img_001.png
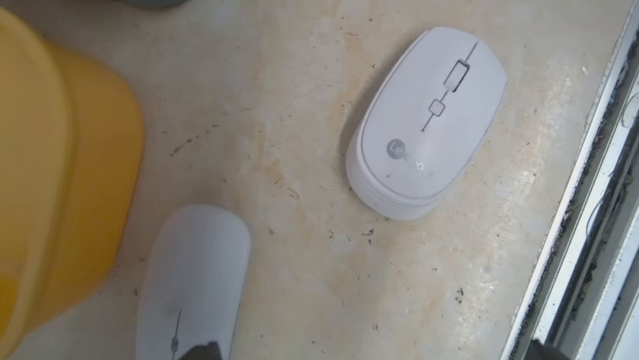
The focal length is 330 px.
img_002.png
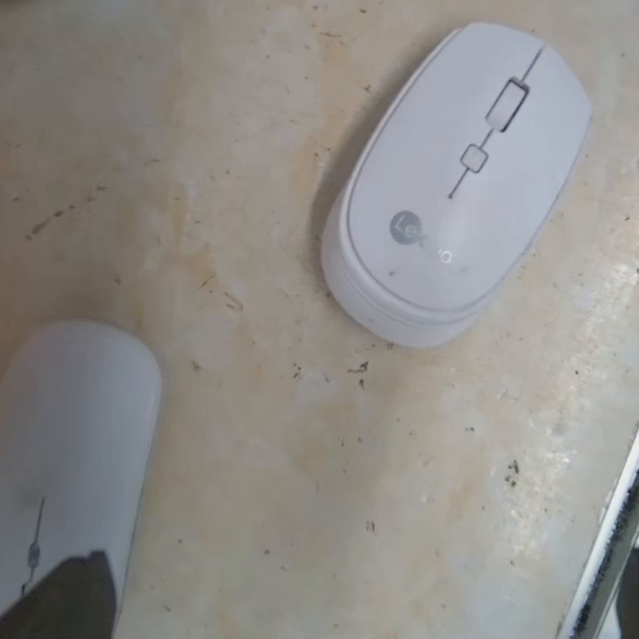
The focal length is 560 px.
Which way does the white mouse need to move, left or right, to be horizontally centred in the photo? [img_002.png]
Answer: left
